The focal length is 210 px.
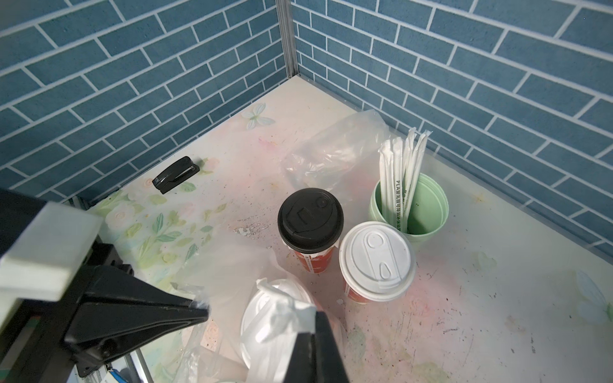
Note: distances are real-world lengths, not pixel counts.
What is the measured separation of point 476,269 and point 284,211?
393 millimetres

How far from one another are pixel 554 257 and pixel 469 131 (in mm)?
280

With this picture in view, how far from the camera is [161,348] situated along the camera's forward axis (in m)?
0.376

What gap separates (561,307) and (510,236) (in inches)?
5.05

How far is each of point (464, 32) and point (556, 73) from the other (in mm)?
153

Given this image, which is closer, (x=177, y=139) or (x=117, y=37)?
(x=117, y=37)

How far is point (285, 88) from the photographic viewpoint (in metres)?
0.719

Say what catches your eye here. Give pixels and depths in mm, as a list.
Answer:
- table (480, 298): 388 mm

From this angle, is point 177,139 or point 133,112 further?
point 177,139

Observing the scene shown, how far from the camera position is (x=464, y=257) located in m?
0.425

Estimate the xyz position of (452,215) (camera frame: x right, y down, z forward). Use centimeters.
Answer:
(31.2, 3.4, 47.0)

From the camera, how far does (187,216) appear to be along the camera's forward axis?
50.4 centimetres

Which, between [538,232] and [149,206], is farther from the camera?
[149,206]

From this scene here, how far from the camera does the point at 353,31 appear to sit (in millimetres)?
539

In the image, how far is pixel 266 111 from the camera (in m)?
0.670

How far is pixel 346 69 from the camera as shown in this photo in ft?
2.058

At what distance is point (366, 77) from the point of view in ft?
1.945

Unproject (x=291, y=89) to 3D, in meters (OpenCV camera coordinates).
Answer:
(-0.061, -0.340, 0.718)
